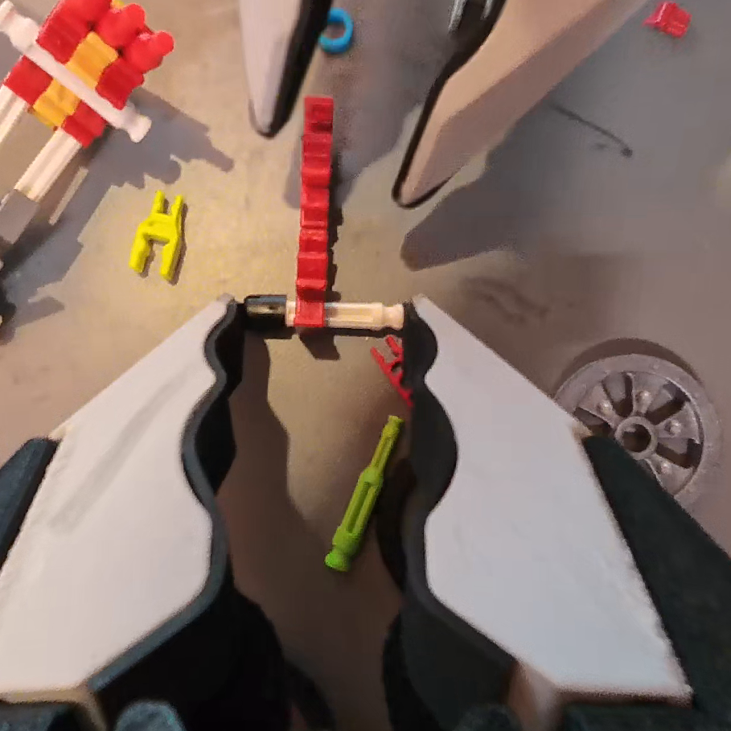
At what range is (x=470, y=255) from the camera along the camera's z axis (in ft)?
0.52

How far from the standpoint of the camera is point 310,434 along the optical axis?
15.2cm

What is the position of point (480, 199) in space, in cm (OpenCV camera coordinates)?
(2.7, -4.0, 15.9)

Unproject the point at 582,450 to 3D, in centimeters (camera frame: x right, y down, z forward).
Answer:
(3.0, 1.2, 9.3)

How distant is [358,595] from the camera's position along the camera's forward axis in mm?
151

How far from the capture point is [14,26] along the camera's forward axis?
11.9 cm

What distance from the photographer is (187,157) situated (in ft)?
0.51

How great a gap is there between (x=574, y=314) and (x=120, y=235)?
0.11 m

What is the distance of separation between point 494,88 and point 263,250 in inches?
2.72

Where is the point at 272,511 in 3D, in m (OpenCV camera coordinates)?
(-0.022, 0.034, 0.151)

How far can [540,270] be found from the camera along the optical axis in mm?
159

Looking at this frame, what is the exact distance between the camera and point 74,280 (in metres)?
0.15

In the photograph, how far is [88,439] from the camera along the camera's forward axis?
0.09m

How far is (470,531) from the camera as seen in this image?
0.08 m
